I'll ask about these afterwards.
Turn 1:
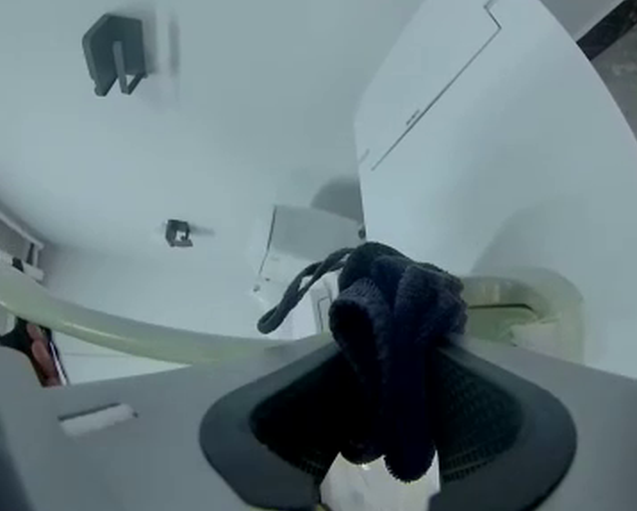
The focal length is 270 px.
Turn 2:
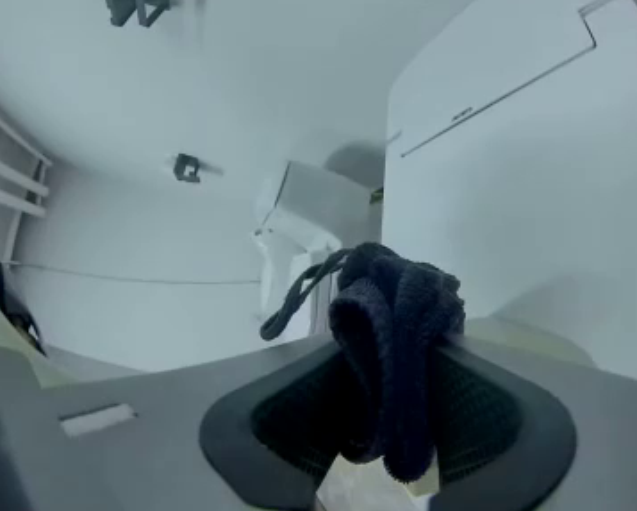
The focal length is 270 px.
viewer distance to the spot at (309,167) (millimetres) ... 832
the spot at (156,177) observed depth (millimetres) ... 1944
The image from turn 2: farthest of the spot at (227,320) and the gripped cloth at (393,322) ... spot at (227,320)
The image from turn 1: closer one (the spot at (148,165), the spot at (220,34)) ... spot at (220,34)
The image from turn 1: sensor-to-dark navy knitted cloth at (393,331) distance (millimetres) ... 92
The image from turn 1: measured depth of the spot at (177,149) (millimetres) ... 870
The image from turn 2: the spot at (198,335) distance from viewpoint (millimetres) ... 2457
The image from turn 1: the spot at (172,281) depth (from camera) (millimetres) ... 2429
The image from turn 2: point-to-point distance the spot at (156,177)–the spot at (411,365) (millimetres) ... 2327
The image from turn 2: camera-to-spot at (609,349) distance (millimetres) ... 109
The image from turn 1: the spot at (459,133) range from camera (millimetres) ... 236
